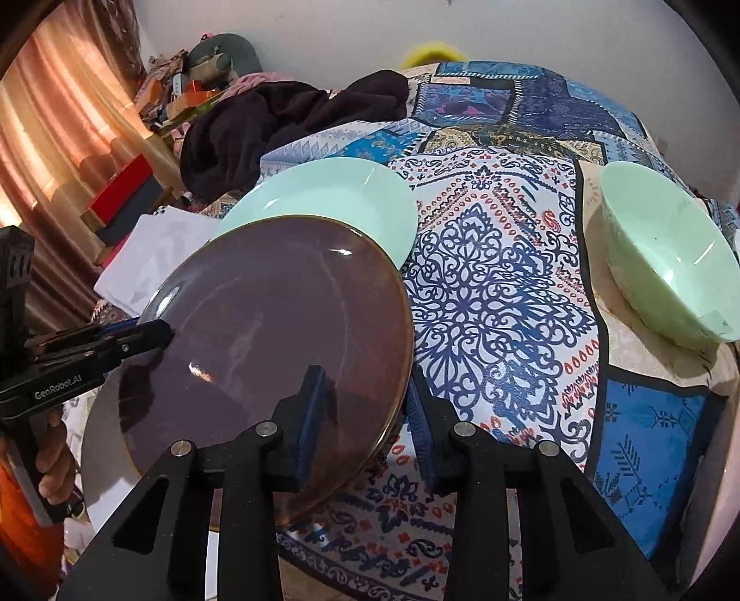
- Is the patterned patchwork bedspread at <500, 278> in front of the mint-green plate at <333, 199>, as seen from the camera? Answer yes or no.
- yes
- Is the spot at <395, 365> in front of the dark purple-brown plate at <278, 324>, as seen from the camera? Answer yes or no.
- yes
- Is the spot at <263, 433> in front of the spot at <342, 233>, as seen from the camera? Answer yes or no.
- yes
